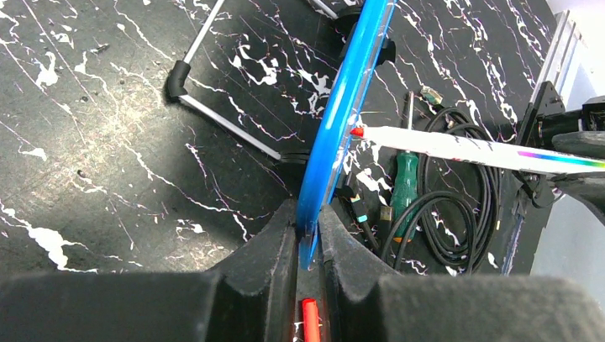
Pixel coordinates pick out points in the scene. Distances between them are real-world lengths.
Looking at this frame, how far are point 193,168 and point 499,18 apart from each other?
0.498 meters

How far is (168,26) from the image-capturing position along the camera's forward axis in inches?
10.18

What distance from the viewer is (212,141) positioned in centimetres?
26.9

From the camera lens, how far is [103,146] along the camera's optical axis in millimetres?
230

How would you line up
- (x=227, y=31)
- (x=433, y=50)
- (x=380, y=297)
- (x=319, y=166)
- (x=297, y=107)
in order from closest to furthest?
(x=380, y=297) → (x=319, y=166) → (x=227, y=31) → (x=297, y=107) → (x=433, y=50)

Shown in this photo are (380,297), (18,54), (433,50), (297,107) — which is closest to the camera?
(380,297)

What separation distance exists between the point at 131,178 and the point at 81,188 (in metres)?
0.028

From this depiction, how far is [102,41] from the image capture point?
235mm

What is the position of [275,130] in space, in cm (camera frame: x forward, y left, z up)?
(29.8, 2.2, 3.3)

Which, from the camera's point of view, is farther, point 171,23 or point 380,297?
point 171,23

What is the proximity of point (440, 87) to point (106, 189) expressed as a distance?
362 millimetres

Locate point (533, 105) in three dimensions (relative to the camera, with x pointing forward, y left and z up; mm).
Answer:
(542, -355, 101)

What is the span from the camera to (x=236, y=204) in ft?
0.899

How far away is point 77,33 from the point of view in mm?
228

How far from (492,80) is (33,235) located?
52.7 centimetres

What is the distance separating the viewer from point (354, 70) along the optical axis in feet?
0.374

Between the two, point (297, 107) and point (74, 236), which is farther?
point (297, 107)

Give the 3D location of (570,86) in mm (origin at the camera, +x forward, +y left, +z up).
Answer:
(630, -483, 151)

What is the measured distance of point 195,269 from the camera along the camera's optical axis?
0.253 meters

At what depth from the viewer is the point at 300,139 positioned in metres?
0.311

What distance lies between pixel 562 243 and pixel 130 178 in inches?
24.45

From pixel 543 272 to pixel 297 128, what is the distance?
449 millimetres

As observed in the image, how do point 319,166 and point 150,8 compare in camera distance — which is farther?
point 150,8
